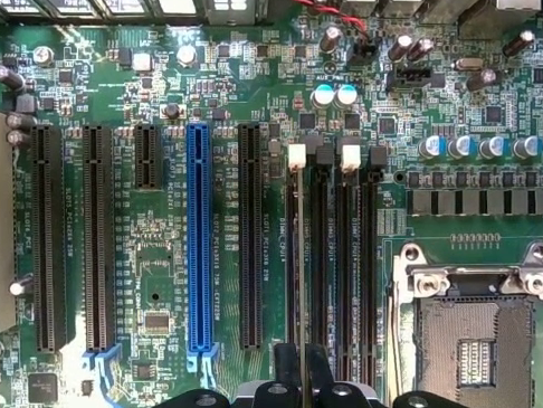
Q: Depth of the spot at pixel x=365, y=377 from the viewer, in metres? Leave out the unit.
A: 0.181
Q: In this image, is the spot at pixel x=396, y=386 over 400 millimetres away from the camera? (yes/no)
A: No
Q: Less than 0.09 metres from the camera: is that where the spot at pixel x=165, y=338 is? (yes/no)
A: No
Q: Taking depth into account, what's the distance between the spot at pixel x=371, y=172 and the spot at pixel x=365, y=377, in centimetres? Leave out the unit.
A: 8.5
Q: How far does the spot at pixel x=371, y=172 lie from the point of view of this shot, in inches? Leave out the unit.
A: 6.8
